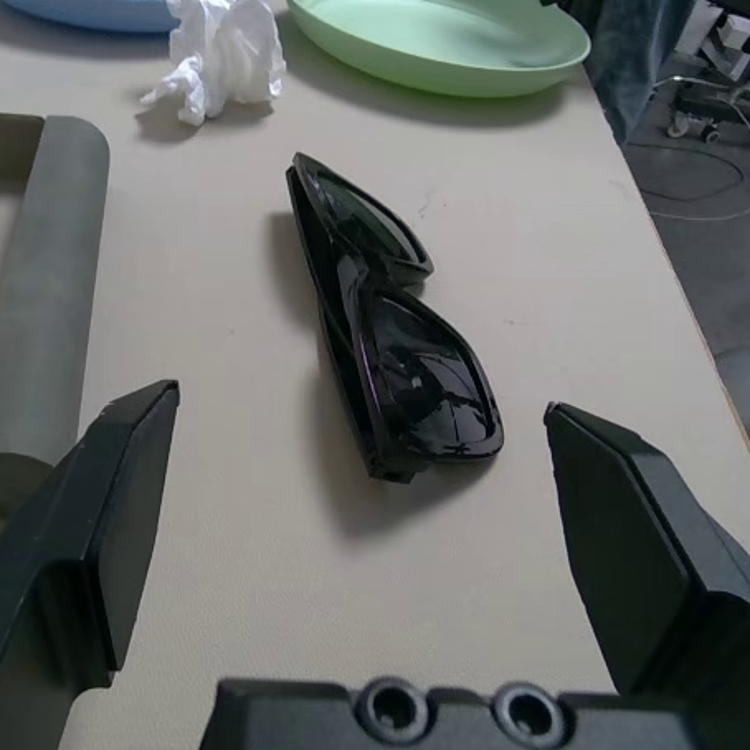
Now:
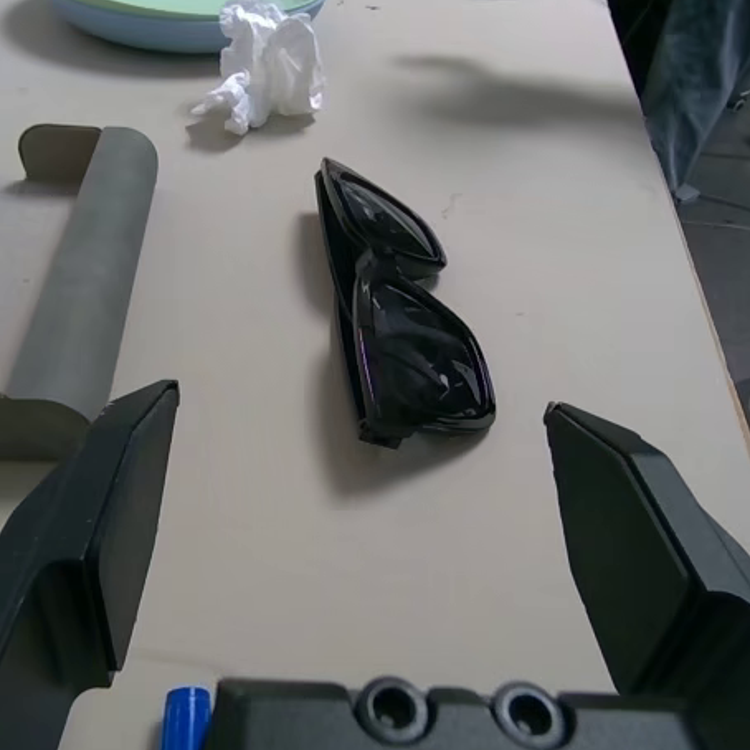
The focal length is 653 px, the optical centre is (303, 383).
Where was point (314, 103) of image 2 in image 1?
[274, 90]
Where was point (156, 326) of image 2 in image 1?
[121, 346]
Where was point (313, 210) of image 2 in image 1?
[285, 211]
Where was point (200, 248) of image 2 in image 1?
[163, 254]
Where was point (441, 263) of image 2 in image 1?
[428, 269]
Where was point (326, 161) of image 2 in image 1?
[299, 156]
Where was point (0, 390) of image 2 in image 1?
out of view
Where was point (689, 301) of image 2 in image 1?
[674, 304]
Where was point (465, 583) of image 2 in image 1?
[494, 634]
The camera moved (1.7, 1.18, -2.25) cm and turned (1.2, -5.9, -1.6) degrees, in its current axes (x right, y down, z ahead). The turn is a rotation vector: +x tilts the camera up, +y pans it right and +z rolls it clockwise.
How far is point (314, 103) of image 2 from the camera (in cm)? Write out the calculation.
Match in image 1: (274, 90)
Lens distortion: small
With the camera's turn undone = (274, 90) rotated by (-1.2, 5.9, 1.6) degrees = (349, 106)
Disparity in x = 349 - 314 = 35 px
Pixels from centre = 349 - 303 = 46 px
Depth = (focal length * move right - pixels from centre * move ahead) / disparity = (653 * 1.7 - 46 * (-2.25)) / 35 = (1110.1 - (-103.5)) / 35 = 1213.6 / 35 = 34.7 cm
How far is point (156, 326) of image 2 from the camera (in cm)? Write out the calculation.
Match in image 1: (121, 346)
Lens distortion: small
With the camera's turn undone = (121, 346) rotated by (-1.2, 5.9, 1.6) degrees = (193, 356)
Disparity in x = 193 - 156 = 37 px
Pixels from centre = 193 - 303 = -110 px
Depth = (focal length * move right - pixels from centre * move ahead) / disparity = (653 * 1.7 - (-110) * (-2.25)) / 37 = (1110.1 - 247.5) / 37 = 862.6 / 37 = 23.3 cm
